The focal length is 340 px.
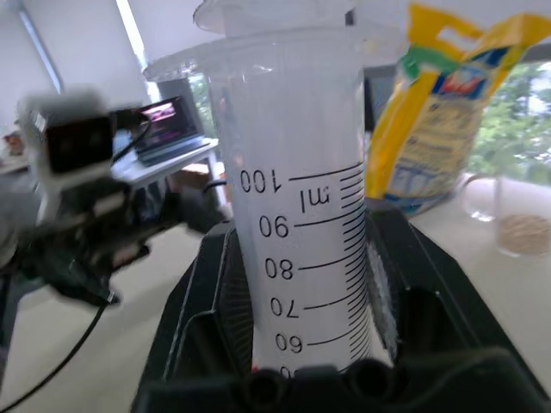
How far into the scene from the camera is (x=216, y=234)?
3.38 inches

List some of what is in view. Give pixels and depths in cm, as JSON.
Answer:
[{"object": "syringe barrel", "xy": [301, 215], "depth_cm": 7.4}]

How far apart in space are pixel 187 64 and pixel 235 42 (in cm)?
1.3

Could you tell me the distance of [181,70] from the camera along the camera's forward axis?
0.248 ft

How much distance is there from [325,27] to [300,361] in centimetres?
7.8

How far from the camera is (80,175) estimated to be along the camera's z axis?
219 mm

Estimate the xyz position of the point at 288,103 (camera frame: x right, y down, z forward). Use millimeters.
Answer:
(3, -21, 69)

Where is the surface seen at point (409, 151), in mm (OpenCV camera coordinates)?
(178, -72, 441)

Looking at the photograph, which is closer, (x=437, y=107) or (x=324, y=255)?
(x=324, y=255)

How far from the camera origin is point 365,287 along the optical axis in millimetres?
88

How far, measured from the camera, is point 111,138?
222mm

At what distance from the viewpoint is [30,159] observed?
208 mm

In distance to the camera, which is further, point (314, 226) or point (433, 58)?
point (433, 58)

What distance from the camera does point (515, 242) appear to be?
380 mm

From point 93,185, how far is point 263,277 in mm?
190

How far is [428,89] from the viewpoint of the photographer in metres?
0.381

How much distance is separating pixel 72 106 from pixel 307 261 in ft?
0.651
